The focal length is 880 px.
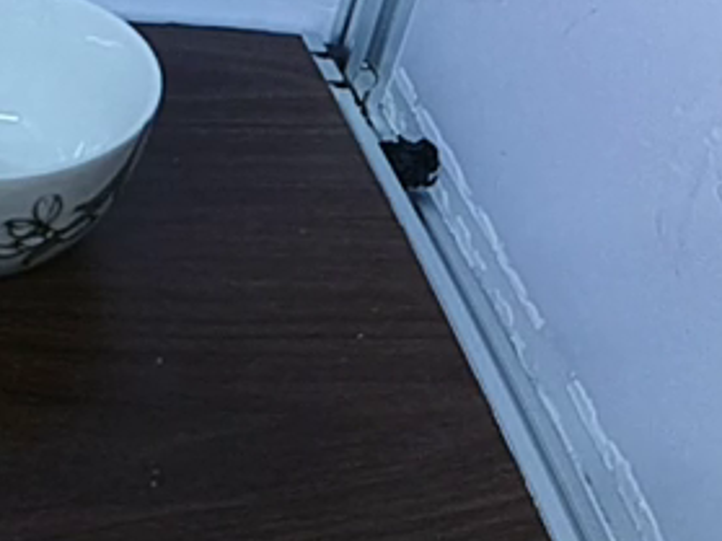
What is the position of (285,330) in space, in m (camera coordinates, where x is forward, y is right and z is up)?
(0.286, -0.024, -0.019)

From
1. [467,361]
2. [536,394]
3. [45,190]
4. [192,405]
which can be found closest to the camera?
[45,190]

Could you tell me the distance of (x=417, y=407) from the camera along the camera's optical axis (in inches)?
10.97

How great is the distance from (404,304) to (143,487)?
124mm

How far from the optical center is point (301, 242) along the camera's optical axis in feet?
1.06

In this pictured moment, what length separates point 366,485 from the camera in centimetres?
25.0

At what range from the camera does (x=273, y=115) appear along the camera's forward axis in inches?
14.99

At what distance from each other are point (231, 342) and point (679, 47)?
0.19 metres

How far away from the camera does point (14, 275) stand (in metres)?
0.27

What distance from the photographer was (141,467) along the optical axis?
22.9 cm

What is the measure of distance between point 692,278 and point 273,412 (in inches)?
6.00

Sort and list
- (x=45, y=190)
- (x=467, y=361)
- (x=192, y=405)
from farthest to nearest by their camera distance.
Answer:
(x=467, y=361) > (x=192, y=405) > (x=45, y=190)

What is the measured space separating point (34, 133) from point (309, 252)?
0.11 m

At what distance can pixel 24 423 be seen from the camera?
226mm

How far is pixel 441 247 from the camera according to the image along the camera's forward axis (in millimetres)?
409

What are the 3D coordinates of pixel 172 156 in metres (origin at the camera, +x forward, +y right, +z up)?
(0.337, -0.074, 0.045)

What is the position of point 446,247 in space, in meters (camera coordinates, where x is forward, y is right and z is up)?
(0.410, 0.040, 0.011)

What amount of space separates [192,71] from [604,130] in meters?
0.18

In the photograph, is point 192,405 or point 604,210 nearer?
point 192,405

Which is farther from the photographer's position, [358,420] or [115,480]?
[358,420]

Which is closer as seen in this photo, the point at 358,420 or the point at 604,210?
the point at 358,420

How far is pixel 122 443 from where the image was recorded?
9.18 inches

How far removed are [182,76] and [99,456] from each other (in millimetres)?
208
